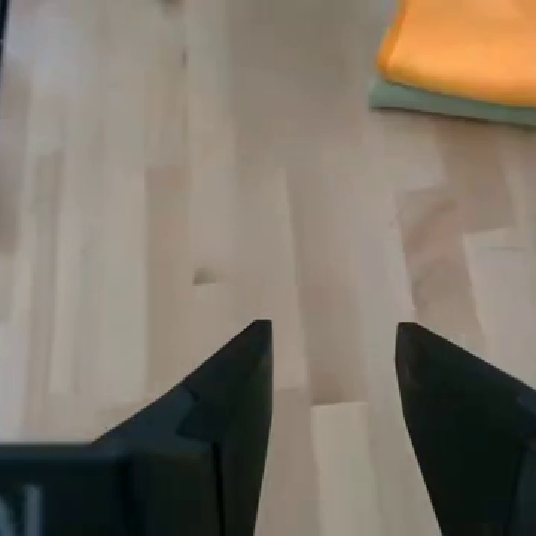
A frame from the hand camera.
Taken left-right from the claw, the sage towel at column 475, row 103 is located fourteen centimetres right.
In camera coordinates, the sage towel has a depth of forty-two centimetres.
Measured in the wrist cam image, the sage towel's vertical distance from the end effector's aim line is four centimetres up.
